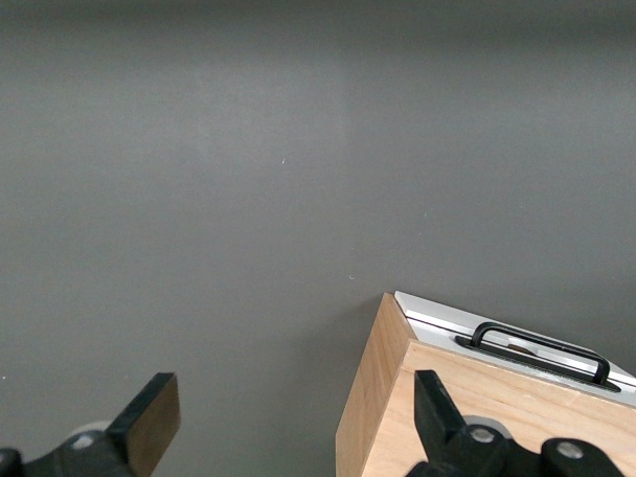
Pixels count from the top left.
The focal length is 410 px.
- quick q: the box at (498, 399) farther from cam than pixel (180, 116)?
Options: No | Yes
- No
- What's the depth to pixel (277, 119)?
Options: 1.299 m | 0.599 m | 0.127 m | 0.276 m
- 0.599 m
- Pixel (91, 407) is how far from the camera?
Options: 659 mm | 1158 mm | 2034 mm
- 659 mm
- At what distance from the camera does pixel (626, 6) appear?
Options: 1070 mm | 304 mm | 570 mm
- 570 mm
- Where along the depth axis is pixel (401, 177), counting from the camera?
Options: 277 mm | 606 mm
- 606 mm
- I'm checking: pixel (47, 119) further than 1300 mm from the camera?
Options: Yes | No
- No
